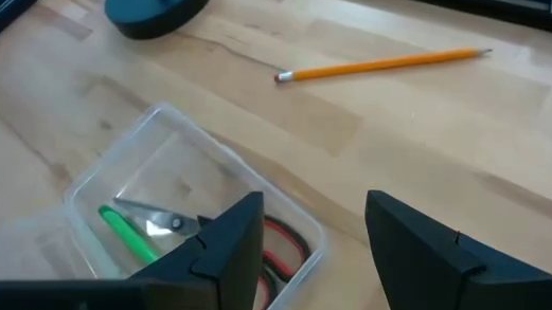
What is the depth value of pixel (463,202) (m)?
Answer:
0.233 m.
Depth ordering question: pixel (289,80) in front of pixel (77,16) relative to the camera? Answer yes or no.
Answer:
Yes.
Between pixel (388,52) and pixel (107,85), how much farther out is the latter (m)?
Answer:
0.109 m.
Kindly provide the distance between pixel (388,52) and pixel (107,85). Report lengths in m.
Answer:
0.326 m.
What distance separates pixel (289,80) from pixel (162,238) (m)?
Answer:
0.184 m.
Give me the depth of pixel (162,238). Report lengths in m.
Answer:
0.296 m.
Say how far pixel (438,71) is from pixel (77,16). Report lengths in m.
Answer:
0.517 m.
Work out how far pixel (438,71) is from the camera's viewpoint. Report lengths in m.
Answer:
0.287 m.
